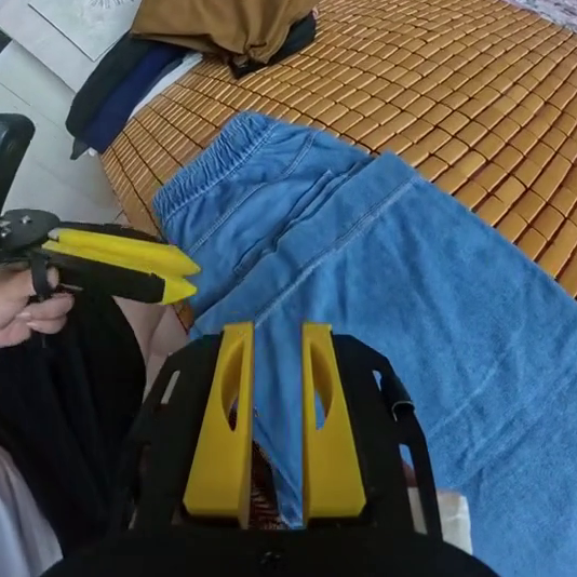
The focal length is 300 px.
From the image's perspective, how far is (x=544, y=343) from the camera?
0.197 metres

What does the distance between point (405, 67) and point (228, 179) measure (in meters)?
0.329

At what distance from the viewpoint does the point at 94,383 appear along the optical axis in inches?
12.00

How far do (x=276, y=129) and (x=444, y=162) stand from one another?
0.649 ft

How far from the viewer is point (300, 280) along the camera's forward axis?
11.08 inches

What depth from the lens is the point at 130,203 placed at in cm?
48.6

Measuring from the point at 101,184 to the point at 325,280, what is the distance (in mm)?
1494

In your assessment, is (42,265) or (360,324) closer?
(42,265)

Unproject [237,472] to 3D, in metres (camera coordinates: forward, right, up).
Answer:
(0.060, -0.011, -0.041)

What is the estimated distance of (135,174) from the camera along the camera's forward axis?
51.3 centimetres

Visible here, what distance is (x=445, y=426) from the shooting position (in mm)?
201

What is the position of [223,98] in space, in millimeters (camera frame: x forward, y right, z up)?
(494, -115, 351)

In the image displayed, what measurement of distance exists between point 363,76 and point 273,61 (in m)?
0.191

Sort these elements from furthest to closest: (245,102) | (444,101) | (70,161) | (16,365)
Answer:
(70,161) → (245,102) → (444,101) → (16,365)

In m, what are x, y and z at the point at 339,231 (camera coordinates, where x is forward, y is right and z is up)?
(0.292, 0.050, 0.056)

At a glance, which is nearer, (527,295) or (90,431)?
(527,295)

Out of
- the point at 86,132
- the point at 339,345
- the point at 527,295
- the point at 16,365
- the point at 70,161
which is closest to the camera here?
the point at 339,345

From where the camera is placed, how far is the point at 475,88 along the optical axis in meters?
0.329

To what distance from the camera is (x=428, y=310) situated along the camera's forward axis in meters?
0.238

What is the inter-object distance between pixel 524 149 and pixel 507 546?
16.05 inches

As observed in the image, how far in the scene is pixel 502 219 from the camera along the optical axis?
261 millimetres

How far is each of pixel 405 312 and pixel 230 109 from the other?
44.4 cm
